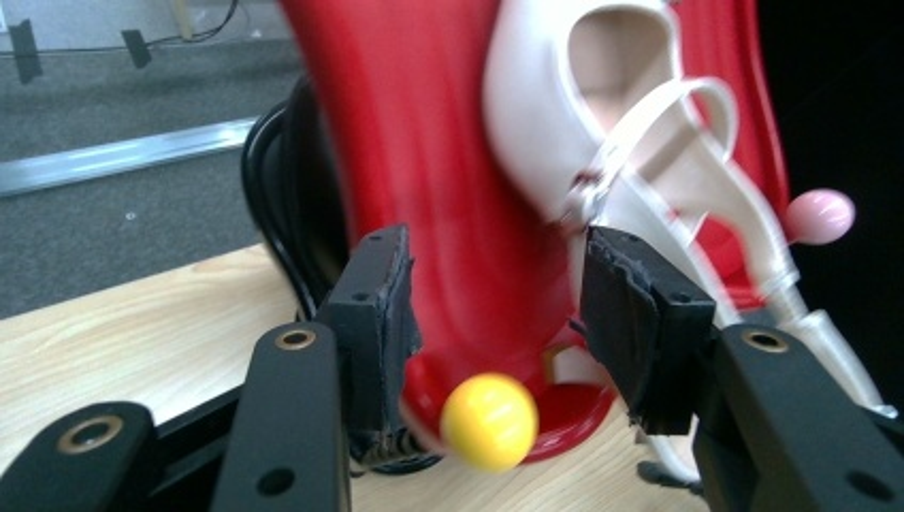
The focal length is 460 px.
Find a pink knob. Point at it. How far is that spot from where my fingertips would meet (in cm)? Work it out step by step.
Where the fingertips would meet: pixel (493, 264), depth ~ 11.2 cm
Pink knob: pixel (819, 210), depth ~ 26.3 cm
Forward = object depth - fingertip depth = 26.3 - 11.2 = 15.1 cm
Right of the fingertips ~ 20.1 cm
Down from the fingertips ~ -2.8 cm
Straight-line distance = sqrt(forward**2 + right**2 + down**2) = sqrt(15.1**2 + 20.1**2 + (-2.8)**2) = 25.3 cm
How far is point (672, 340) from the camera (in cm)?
7.6
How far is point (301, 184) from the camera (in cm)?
32.0
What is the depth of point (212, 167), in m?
1.237
